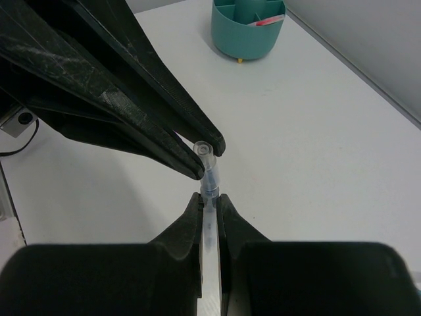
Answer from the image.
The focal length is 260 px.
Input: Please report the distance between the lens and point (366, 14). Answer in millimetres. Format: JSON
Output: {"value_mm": 576}
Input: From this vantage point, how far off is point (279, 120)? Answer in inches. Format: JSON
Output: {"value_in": 19.3}
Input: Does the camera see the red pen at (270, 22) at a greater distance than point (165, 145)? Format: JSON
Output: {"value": true}
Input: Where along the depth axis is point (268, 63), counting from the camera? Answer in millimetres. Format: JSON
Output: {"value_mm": 569}
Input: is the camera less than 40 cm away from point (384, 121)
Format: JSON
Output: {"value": false}
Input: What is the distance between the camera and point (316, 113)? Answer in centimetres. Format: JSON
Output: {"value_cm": 50.9}
